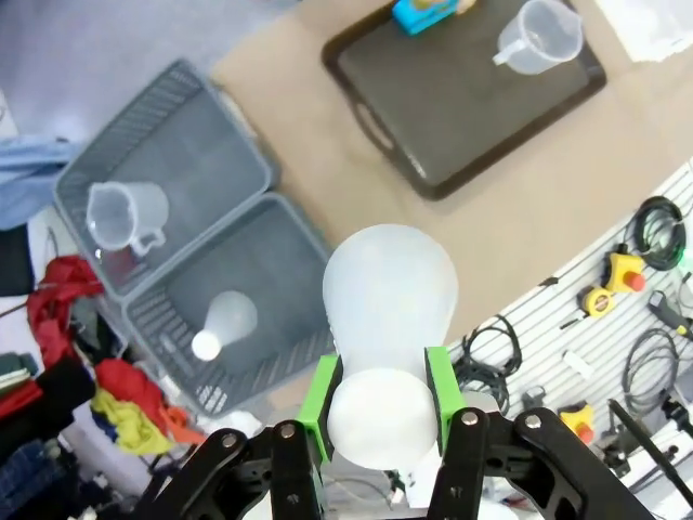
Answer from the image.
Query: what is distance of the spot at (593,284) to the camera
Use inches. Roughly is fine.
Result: About 29 inches
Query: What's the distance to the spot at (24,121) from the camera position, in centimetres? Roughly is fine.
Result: About 145 centimetres
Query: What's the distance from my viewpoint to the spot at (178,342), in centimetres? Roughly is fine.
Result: About 60 centimetres
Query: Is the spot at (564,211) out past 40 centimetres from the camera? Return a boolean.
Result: True
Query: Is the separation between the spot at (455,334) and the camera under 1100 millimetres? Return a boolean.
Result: True
